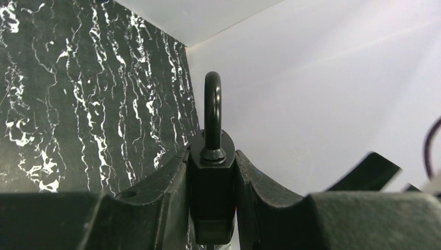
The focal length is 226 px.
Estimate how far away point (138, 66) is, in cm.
61.4
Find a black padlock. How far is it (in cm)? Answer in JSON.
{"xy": [210, 195], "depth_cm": 11.6}
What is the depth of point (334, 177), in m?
0.628
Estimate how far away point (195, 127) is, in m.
0.790
